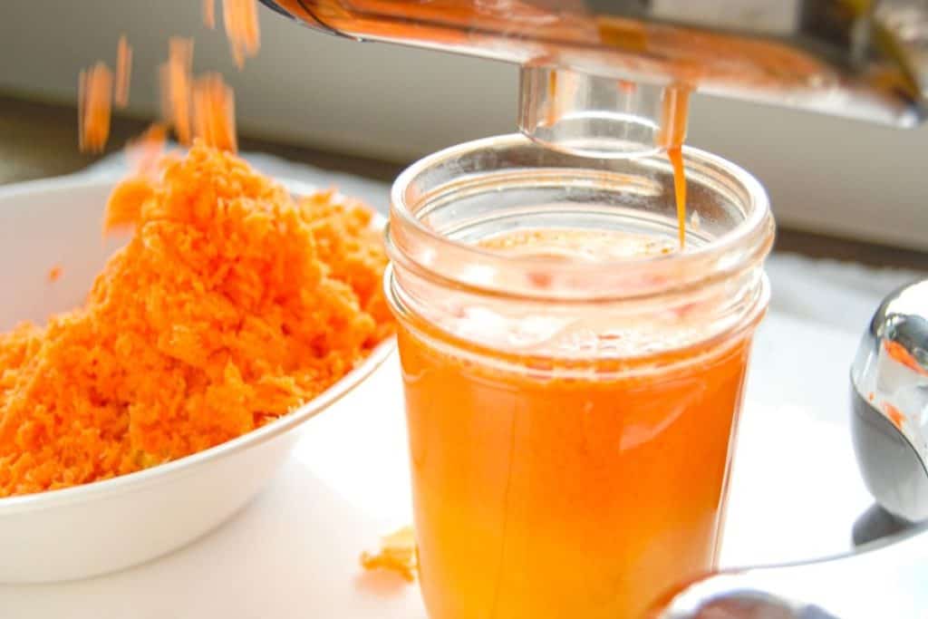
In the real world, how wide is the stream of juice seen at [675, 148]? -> Approximately 0.3 cm.
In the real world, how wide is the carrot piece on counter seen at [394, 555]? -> Approximately 1.1 cm.
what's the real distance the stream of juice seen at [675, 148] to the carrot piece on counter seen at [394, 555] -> Approximately 11.7 cm.
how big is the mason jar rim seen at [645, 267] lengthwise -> Approximately 7.1 cm.
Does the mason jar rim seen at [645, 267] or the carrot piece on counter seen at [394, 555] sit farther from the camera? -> The carrot piece on counter.
